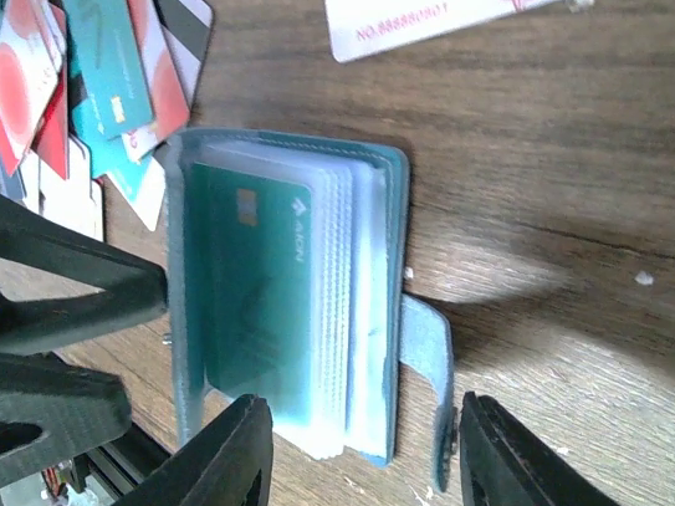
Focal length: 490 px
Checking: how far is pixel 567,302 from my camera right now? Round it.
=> 11 cm
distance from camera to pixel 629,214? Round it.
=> 9 cm
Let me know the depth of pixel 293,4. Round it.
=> 14 cm
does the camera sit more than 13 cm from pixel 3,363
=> Nope
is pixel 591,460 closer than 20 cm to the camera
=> Yep
